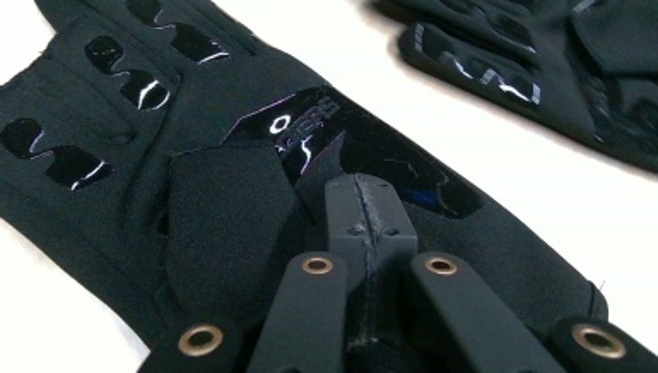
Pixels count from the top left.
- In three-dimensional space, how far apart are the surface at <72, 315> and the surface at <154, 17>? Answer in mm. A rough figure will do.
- 101 mm
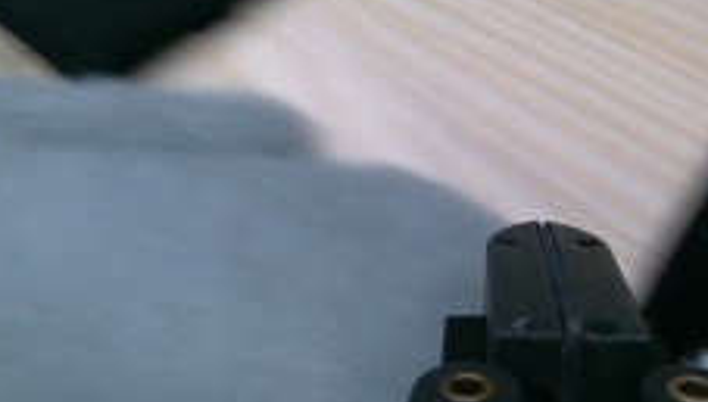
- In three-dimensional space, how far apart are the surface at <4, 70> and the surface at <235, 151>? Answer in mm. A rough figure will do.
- 68 mm
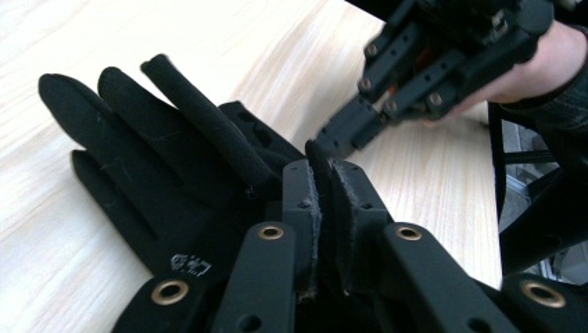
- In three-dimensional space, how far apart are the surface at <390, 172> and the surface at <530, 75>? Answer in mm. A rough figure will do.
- 113 mm
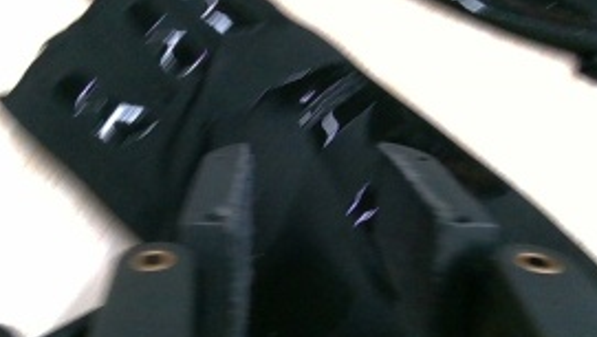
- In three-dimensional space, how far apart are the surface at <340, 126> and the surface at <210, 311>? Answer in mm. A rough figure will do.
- 98 mm
